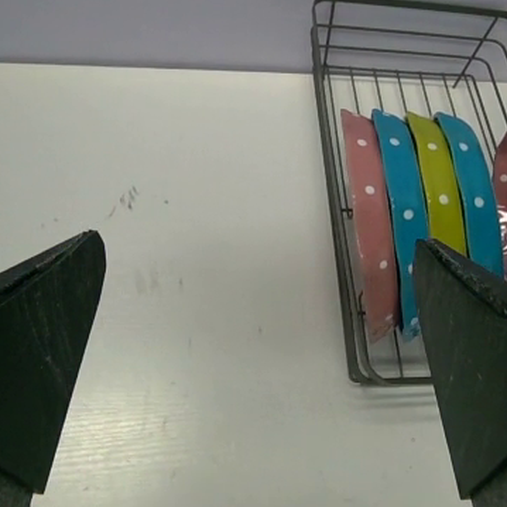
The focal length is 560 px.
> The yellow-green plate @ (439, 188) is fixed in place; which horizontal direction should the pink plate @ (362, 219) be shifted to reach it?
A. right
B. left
A
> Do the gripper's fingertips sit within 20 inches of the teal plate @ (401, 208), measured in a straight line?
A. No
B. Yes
B
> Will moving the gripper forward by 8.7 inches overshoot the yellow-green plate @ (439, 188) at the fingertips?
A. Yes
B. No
A
